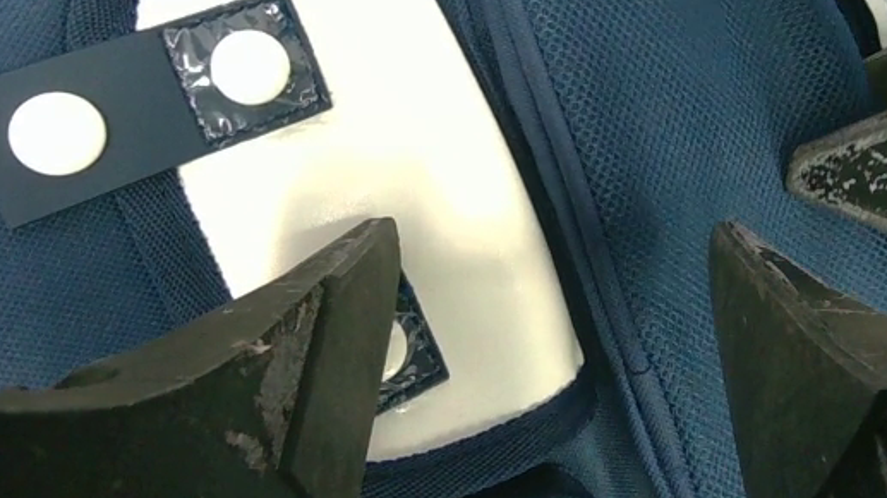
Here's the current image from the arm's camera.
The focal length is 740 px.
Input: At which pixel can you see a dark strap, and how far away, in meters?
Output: 136,102, 0.13 metres
